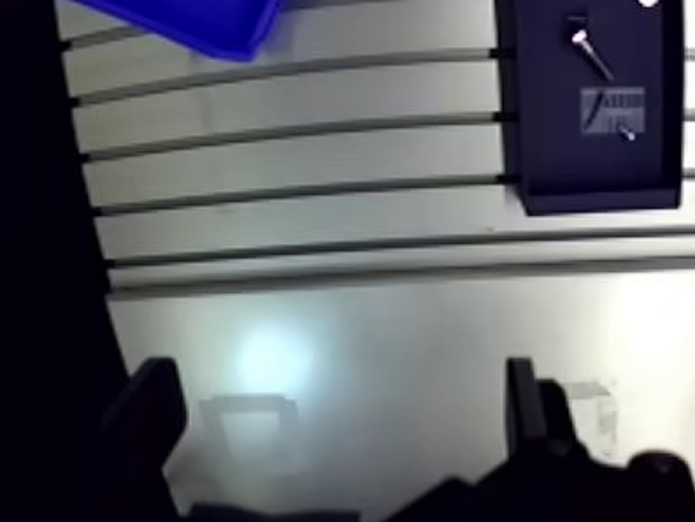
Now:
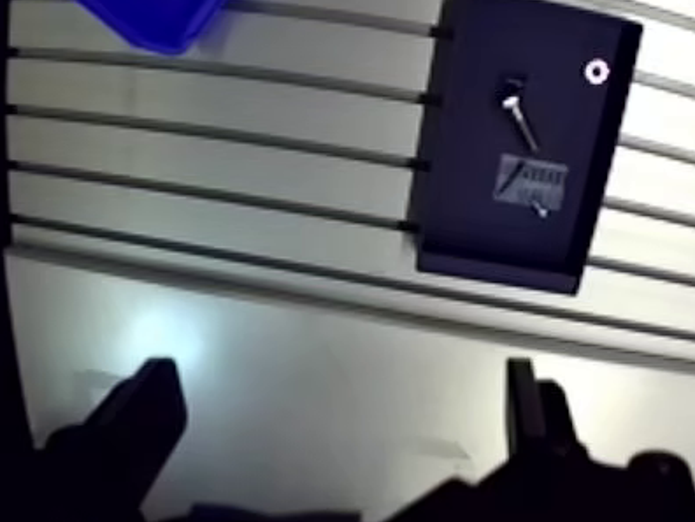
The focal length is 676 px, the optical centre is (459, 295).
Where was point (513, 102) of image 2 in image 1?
[581, 38]
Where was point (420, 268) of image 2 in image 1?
[529, 213]
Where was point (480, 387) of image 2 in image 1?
[608, 319]
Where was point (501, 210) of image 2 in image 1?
[591, 142]
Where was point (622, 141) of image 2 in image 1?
[688, 54]
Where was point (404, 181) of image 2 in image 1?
[494, 136]
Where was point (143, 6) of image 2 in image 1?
[201, 24]
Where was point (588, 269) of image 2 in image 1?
[685, 182]
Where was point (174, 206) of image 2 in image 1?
[272, 211]
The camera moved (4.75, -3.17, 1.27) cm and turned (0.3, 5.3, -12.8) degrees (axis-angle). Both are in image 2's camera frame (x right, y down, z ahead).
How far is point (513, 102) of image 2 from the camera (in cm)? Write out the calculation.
In image 1: (581, 38)
Lens distortion: too large to triangulate
Depth ≈ 45.1 cm
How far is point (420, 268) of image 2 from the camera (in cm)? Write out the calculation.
In image 1: (529, 213)
Lens distortion: small
Without the rotation = (529, 213) rotated by (-0.3, -5.3, 12.8) degrees = (483, 228)
Shift in x = 483 − 420 = 63 px
Pixels from centre = 483 − 459 = 24 px
Depth = (focal length × move right − pixels from centre × move ahead) ÷ shift = (676 × 4.75 − 24 × 1.27) ÷ 63 = (3211 − 30.48) ÷ 63 = 3180.52 ÷ 63 = 50.5 cm
